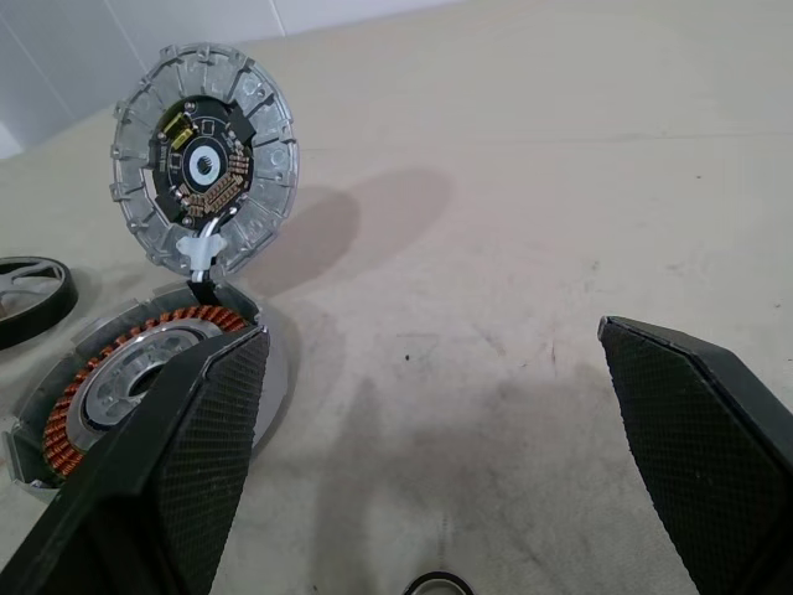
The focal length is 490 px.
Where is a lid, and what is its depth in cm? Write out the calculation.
Position in the image: (205, 155)
Edge pixels: (201, 279), (208, 44)
Size in the image = sqrt((208 - 201)^2 + (279 - 44)^2) = 235 px
Physical size: about 9.4 cm
Depth = focal length * physical size / size in the image = 490 * 9.4 / 235 = 19.6 cm
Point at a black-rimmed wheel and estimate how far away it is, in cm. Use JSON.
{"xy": [37, 285], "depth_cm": 27.7}
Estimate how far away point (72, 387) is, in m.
0.187
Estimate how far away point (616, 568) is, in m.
0.115
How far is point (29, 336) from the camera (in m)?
0.257
